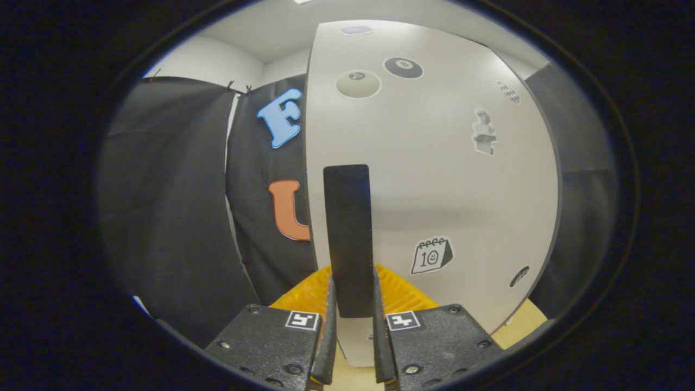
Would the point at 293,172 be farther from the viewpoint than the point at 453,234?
Yep.
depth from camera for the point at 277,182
86.5 cm.
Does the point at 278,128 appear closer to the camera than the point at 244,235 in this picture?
Yep.
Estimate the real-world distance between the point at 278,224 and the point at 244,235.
29.1 cm.
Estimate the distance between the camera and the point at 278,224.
88.1 cm.
